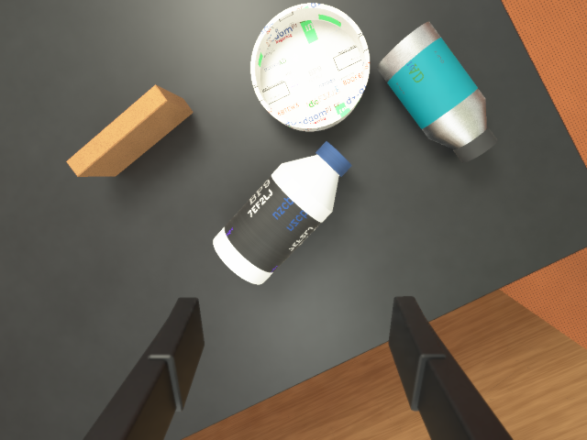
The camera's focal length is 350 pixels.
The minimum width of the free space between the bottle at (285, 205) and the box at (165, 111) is 10 cm.
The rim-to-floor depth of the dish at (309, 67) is 2 cm.
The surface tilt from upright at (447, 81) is 85°.
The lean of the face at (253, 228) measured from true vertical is 74°.
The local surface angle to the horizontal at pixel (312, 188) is 34°.
